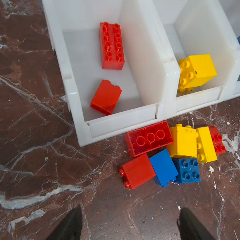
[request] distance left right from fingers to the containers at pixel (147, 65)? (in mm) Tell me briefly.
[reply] Probably 26 mm right.
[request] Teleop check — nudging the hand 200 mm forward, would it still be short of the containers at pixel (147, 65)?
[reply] no
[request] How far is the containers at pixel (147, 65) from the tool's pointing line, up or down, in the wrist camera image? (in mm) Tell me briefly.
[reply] Just 57 mm up.
